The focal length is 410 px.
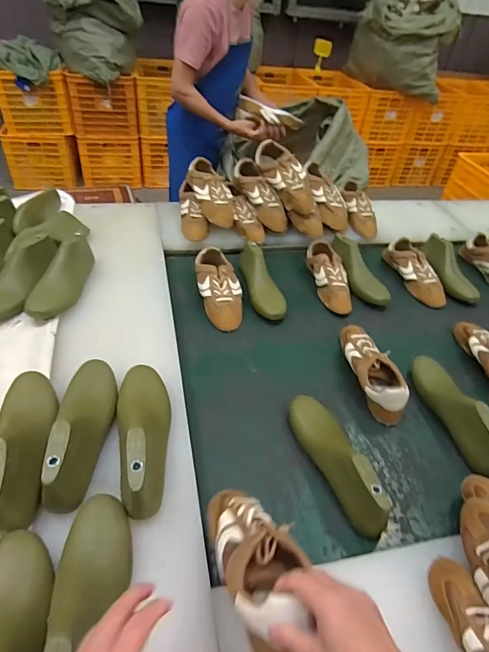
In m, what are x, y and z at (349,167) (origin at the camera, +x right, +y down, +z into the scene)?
(0.419, -0.634, 1.629)

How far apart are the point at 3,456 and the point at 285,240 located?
2.929ft

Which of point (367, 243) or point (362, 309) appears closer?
point (362, 309)

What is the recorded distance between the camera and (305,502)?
0.66 metres

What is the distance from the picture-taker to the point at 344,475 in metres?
0.64

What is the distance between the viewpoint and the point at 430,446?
2.526 ft

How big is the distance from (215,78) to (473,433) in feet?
4.90

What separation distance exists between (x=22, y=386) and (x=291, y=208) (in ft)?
2.71

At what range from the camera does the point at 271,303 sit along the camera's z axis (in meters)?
0.97

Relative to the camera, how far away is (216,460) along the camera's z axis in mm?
703

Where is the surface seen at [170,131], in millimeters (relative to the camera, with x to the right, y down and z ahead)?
(-305, -800, 1673)

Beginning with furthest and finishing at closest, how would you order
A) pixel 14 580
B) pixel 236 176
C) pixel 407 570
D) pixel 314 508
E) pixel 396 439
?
pixel 236 176 → pixel 396 439 → pixel 314 508 → pixel 407 570 → pixel 14 580

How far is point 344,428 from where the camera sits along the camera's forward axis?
777mm

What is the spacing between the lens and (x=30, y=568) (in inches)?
19.48

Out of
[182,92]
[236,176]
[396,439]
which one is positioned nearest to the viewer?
[396,439]

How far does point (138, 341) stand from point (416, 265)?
791 millimetres

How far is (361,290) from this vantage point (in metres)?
1.08

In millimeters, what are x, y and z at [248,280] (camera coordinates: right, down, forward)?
(9, -116, 1042)

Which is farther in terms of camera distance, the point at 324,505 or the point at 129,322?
the point at 129,322

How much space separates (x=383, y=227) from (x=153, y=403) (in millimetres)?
985

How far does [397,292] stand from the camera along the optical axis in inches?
44.30

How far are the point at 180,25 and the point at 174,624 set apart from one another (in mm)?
1637

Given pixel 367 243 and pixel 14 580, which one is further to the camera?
pixel 367 243
